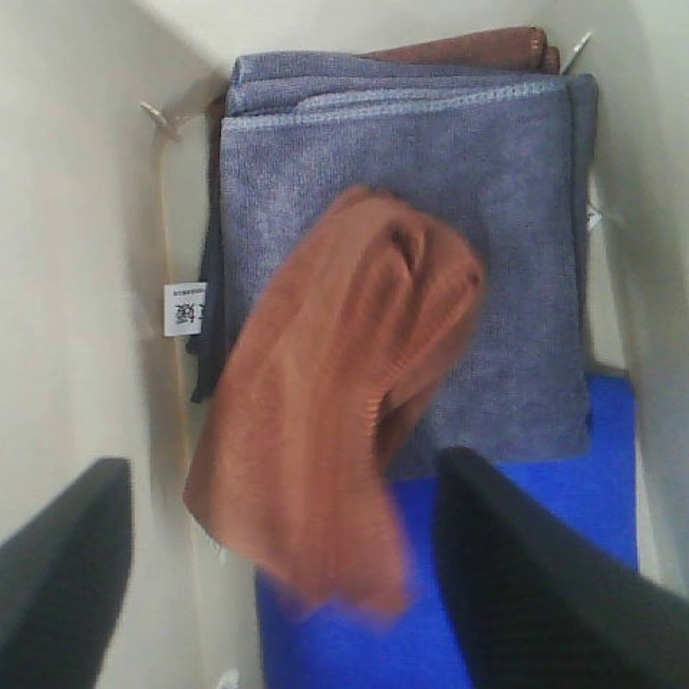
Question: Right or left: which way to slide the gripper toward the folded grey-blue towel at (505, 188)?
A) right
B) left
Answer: A

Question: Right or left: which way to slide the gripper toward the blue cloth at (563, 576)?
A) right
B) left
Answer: A

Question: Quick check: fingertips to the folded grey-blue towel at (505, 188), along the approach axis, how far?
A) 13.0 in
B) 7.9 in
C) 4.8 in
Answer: B

